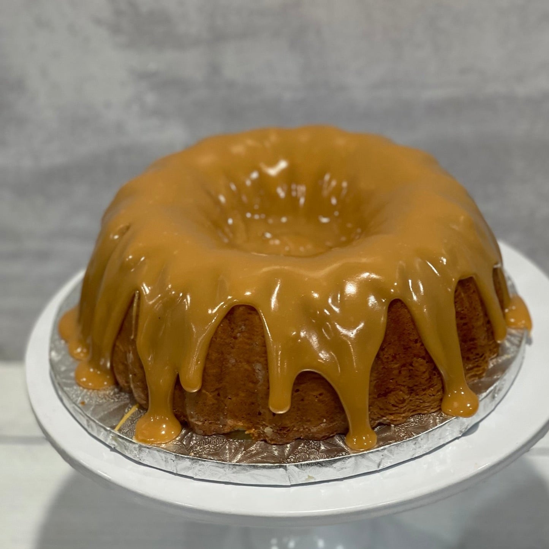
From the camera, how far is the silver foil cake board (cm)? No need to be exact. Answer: 57
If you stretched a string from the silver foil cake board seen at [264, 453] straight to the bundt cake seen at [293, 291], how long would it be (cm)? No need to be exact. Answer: 9
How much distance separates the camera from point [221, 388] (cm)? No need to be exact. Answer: 58
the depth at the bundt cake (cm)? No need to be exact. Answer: 56
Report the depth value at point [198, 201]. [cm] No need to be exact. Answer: 66
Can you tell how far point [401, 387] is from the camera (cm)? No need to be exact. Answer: 59
